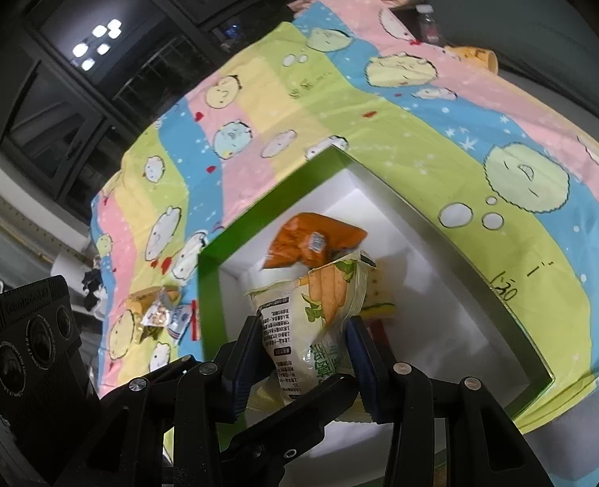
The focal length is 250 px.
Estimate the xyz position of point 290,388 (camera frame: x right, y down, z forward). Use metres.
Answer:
(-0.004, 0.066, 0.099)

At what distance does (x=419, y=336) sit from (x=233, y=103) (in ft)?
1.994

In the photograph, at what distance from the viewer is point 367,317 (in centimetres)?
17.5

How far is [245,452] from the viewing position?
0.057m

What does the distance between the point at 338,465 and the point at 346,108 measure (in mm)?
510

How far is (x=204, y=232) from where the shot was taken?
430 mm

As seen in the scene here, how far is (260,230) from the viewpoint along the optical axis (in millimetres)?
275

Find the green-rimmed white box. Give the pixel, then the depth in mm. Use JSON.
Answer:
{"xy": [210, 289], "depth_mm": 245}

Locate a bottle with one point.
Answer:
(426, 22)

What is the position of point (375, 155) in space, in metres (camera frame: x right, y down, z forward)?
(0.100, -0.118, 0.300)

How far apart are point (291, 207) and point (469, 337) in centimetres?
21.5

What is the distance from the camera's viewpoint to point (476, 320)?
13.7 cm

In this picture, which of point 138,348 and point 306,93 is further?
point 306,93

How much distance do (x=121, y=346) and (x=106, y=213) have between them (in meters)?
0.441

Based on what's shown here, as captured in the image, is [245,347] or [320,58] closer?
[245,347]

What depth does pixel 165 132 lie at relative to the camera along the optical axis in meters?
0.553

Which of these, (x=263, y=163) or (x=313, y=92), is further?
(x=313, y=92)

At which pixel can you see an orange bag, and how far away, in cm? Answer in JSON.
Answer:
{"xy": [316, 240], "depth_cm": 20.4}

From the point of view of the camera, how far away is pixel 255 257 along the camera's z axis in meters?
0.297

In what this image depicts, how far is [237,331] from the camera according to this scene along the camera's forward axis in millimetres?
233
